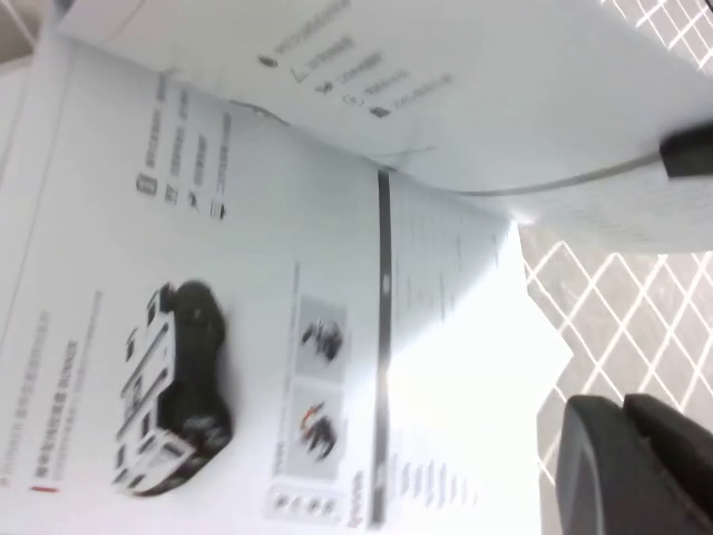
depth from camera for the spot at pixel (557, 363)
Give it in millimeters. 399 millimeters.
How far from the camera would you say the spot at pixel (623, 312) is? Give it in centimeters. 51.2 centimeters.
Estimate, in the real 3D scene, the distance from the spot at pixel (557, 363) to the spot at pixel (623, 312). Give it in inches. 5.6 inches.
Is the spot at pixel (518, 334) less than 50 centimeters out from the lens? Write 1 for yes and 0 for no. 1
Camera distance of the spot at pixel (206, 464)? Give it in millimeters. 257 millimeters.
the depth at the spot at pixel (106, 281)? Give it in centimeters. 25.4 centimeters.
